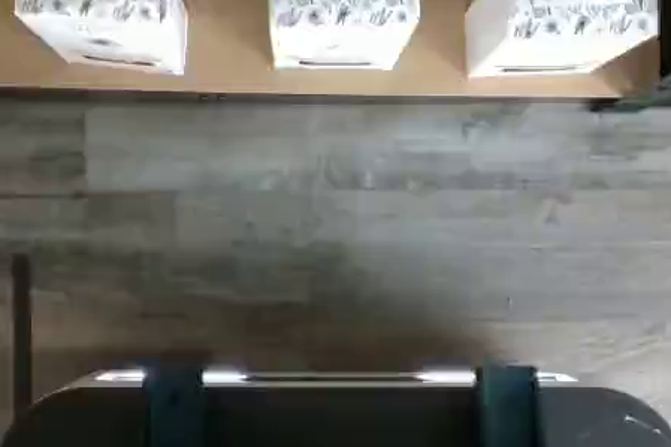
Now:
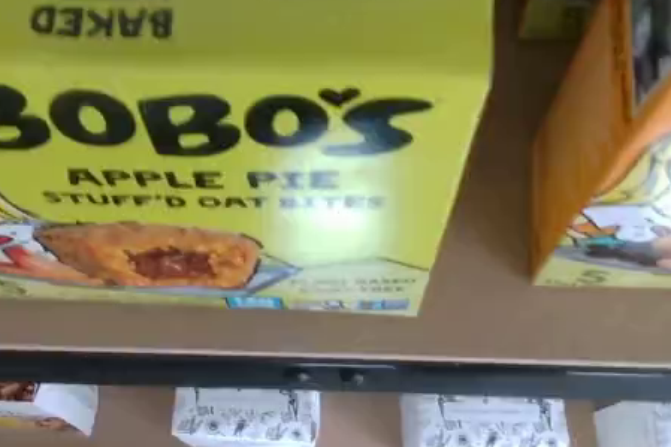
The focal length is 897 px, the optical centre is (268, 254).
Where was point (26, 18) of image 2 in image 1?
out of view
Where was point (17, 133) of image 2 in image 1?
out of view
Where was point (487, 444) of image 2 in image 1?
[339, 20]
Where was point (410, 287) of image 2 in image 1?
out of view
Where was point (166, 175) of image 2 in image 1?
out of view
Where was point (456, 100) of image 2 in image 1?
out of view
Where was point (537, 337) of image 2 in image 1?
out of view
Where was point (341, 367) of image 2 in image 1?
out of view
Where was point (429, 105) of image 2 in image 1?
out of view
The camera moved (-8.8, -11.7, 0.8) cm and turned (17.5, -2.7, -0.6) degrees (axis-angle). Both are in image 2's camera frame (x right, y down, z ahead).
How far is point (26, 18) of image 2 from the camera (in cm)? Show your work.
Match in image 1: out of view, so can't triangulate
Depth ≈ 18.3 cm
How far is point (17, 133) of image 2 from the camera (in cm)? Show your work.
Match in image 1: out of view, so can't triangulate
Depth ≈ 20.2 cm
